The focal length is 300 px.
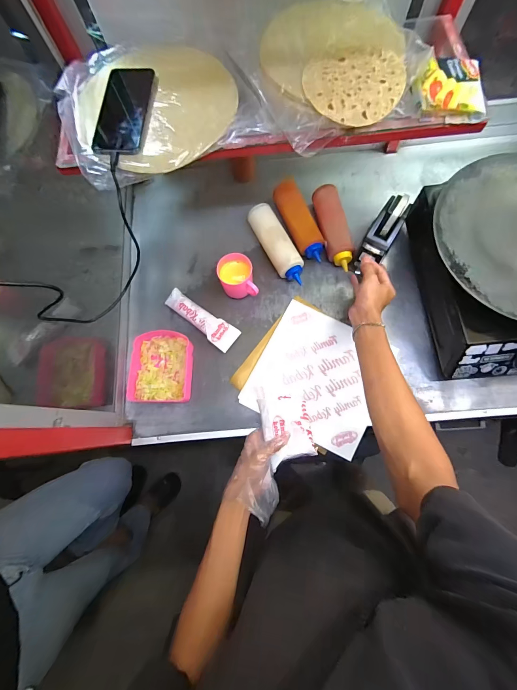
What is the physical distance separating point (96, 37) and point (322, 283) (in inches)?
23.91

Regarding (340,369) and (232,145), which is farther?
(340,369)

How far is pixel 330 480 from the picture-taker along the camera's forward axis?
55.14 inches

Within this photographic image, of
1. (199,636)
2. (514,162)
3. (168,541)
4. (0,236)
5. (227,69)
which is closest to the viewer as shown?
(199,636)

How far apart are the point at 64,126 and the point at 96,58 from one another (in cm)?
16.5

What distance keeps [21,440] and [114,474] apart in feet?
1.771

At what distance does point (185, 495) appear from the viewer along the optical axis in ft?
4.558

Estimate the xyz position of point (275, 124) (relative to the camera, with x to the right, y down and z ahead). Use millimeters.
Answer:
(25, -325, 438)

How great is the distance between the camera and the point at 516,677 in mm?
173

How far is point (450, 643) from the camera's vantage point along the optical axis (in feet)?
0.679

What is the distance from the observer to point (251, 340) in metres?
0.647

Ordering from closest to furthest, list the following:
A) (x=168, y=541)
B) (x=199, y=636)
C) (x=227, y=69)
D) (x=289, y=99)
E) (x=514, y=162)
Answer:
(x=199, y=636), (x=289, y=99), (x=227, y=69), (x=514, y=162), (x=168, y=541)

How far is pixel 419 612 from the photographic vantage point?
0.245m

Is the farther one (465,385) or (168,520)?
(168,520)

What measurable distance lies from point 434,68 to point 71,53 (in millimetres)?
608

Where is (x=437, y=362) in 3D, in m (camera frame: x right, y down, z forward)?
(0.370, 0.036, 0.613)

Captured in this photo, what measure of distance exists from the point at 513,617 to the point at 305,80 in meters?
0.629

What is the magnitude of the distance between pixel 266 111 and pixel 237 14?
0.206 m

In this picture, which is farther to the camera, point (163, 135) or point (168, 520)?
point (168, 520)

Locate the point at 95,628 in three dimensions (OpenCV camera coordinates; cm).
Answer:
(-57.9, 100.7, 105.3)

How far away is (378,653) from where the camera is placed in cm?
22.0

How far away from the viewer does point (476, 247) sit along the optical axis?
20.53 inches

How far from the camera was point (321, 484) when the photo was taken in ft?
4.585
